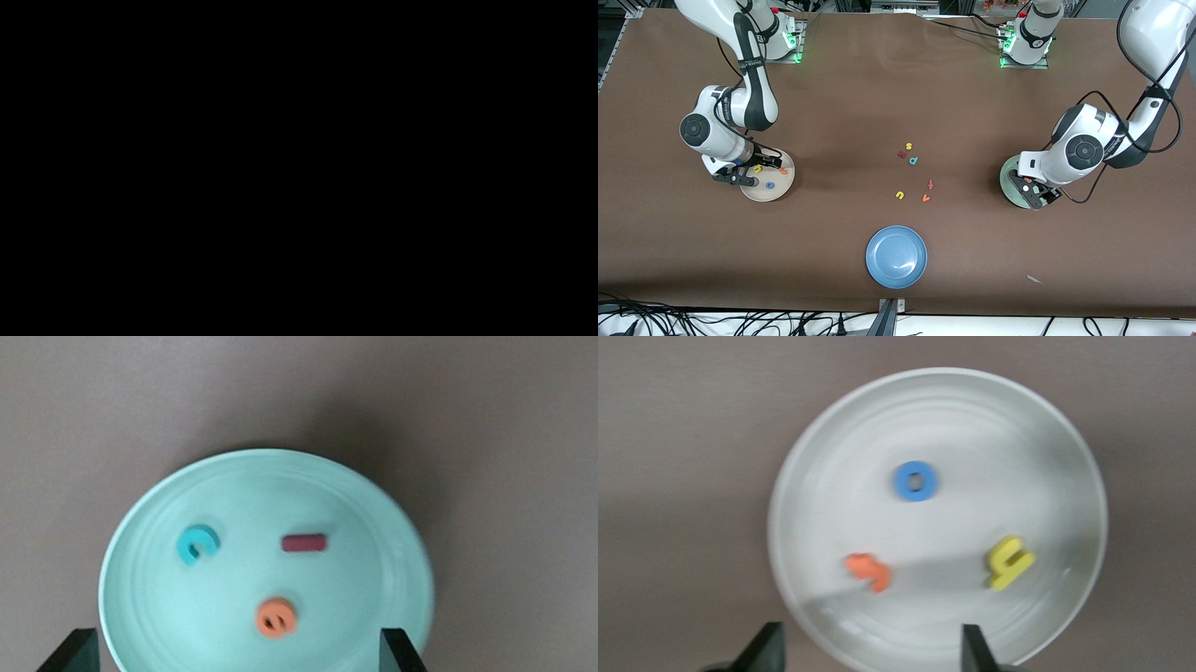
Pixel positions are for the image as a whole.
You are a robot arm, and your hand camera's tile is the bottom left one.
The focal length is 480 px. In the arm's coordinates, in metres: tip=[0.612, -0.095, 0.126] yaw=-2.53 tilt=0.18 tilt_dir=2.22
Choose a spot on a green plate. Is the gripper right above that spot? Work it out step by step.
Green plate: at (156, 650)
Spot straight below the gripper: (251, 506)
Error right in the image ≈ -0.063 m
Error up in the image ≈ -0.092 m
Image right, in the arm's axes = (cos(yaw), sin(yaw)) = (cos(-2.53), sin(-2.53)) = (-0.819, -0.574)
Image up, in the arm's axes = (-sin(yaw), cos(yaw)) = (0.574, -0.819)
Move = error right · image right + error up · image up = -0.063 · (-0.819, -0.574) + (-0.092) · (0.574, -0.819) = (-0.001, 0.112) m
Goal = tip + move = (0.612, -0.095) + (-0.001, 0.112) = (0.611, 0.017) m
Distance to move = √((-0.001)² + 0.112²) = 0.112 m
Lined up (within 0.02 m)? 0.112 ≥ 0.02, so no
